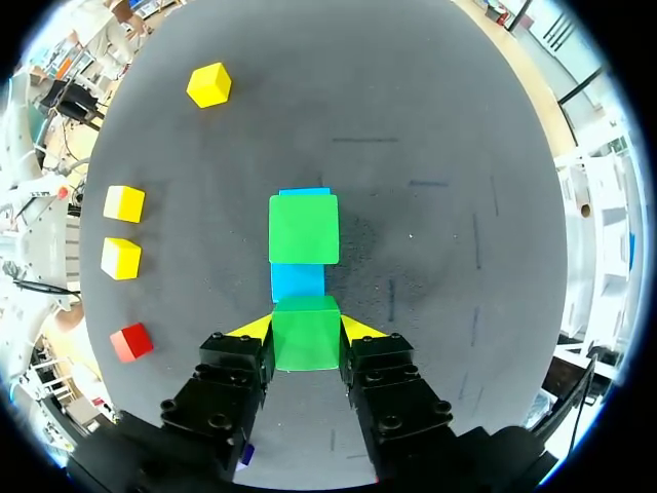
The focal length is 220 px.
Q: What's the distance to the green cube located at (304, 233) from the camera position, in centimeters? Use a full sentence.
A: Seen from the camera, the green cube located at (304, 233) lies at a depth of 9 cm.
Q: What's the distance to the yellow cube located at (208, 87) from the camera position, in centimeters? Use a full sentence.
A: Seen from the camera, the yellow cube located at (208, 87) lies at a depth of 14 cm.
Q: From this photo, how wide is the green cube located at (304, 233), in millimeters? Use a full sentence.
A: The real-world width of the green cube located at (304, 233) is close to 29 mm.
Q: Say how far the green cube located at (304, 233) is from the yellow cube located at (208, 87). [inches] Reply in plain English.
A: Straight-line distance, the green cube located at (304, 233) to the yellow cube located at (208, 87): 6 in.
